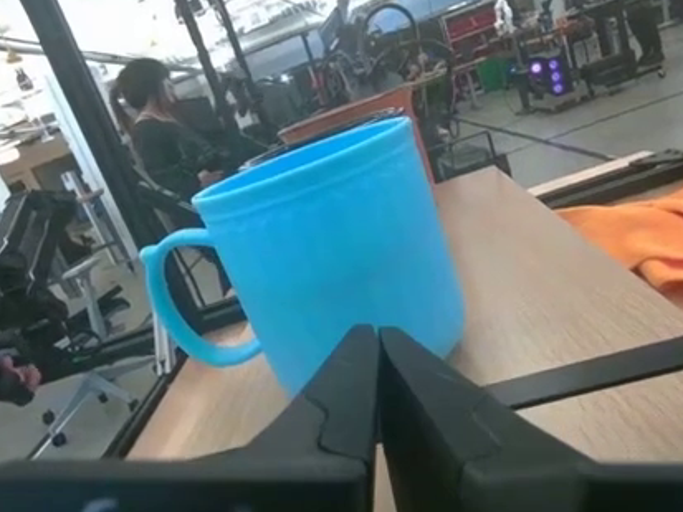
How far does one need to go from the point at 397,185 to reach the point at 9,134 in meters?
5.269

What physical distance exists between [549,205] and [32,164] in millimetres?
4884

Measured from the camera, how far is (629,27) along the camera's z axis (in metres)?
4.971

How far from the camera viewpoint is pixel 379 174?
17.9 centimetres

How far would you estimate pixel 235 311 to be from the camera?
0.811m

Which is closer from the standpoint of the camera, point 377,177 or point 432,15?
point 377,177

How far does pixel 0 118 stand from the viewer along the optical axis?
14.640 feet

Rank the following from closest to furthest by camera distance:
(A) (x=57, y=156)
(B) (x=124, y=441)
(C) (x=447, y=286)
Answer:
(C) (x=447, y=286)
(B) (x=124, y=441)
(A) (x=57, y=156)

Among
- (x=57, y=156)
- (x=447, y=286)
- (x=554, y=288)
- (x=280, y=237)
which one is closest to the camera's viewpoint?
(x=280, y=237)

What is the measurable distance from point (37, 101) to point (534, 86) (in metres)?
4.410

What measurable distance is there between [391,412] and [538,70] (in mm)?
5451

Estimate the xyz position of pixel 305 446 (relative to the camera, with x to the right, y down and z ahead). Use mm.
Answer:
(-4, 22, 61)

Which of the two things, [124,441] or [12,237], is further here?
[12,237]

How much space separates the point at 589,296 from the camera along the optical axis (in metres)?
0.216

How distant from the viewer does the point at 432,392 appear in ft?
0.253

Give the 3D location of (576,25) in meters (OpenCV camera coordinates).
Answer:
(2.111, -2.075, 4.921)

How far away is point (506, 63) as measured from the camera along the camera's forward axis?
4.926 m

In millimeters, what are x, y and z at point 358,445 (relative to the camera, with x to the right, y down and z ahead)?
(2, 22, 62)

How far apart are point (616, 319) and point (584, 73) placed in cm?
555.5

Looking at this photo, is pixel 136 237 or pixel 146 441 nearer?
pixel 146 441

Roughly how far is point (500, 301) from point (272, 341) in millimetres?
106

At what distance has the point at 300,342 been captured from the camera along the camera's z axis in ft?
0.620

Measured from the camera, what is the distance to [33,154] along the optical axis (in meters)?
4.582
